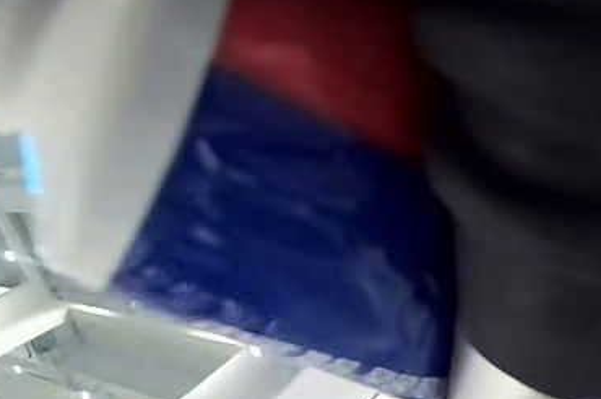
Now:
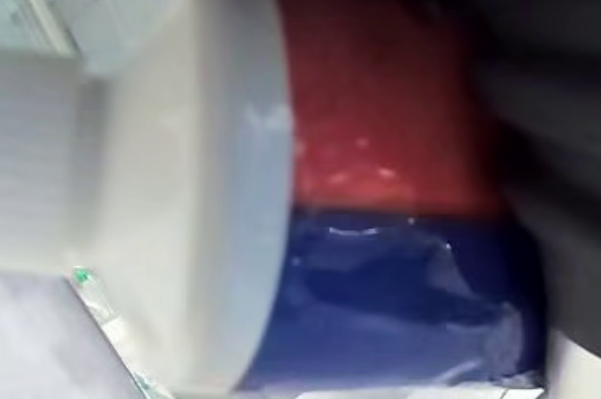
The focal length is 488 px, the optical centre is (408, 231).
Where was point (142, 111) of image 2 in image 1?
moved
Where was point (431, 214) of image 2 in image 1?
moved
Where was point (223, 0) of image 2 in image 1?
moved
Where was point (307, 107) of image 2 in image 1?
moved
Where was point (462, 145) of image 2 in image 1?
moved
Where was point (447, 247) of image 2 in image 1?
moved
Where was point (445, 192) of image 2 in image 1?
moved
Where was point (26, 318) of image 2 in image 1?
out of view
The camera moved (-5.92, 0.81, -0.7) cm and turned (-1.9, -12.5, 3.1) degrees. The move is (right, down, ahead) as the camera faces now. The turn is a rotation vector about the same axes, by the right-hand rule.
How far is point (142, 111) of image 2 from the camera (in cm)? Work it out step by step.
Same point in image 1: it moved, so can't triangulate
Depth by eye: about 5.5 cm
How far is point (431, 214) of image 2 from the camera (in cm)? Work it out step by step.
Same point in image 1: it moved, so can't triangulate
Depth by eye: about 6.5 cm
